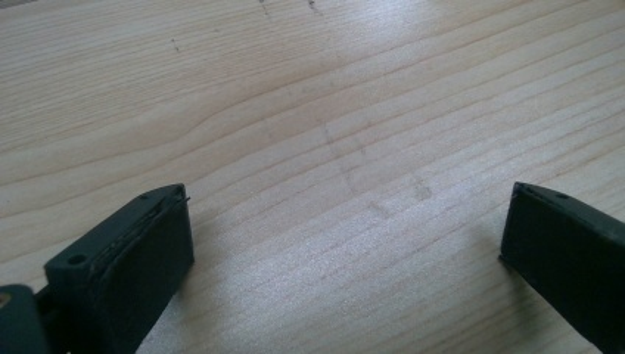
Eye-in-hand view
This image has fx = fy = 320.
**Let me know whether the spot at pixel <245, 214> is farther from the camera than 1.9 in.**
Yep

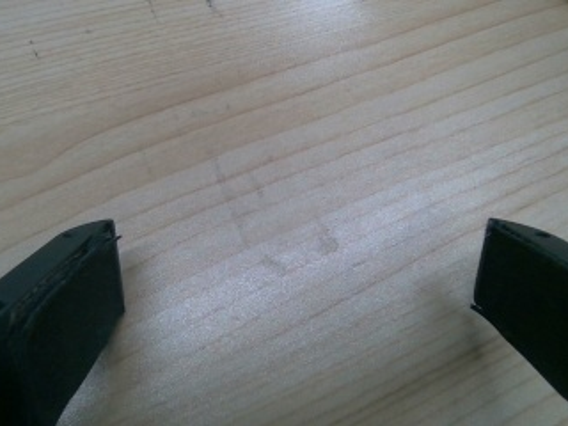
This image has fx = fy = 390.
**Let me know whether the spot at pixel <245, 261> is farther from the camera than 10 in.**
Nope

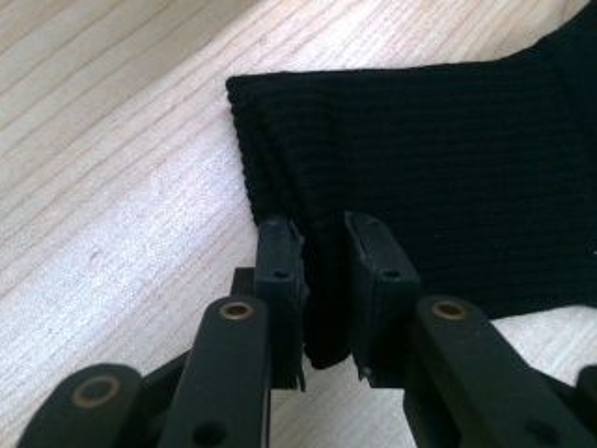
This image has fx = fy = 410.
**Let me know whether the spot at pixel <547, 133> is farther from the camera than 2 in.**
Yep

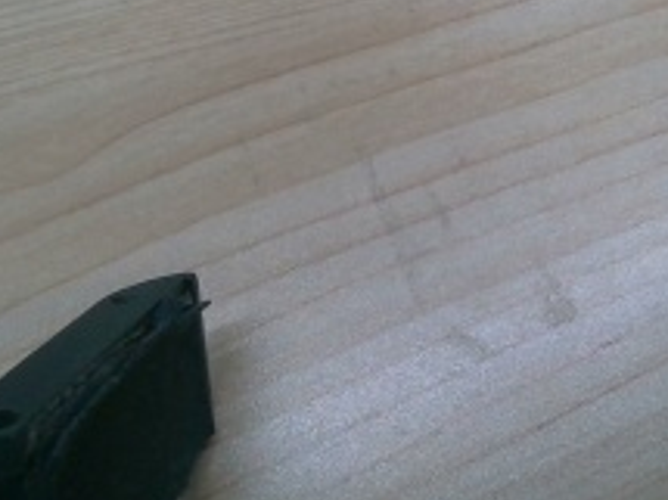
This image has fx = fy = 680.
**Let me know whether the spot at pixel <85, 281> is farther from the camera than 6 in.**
Nope

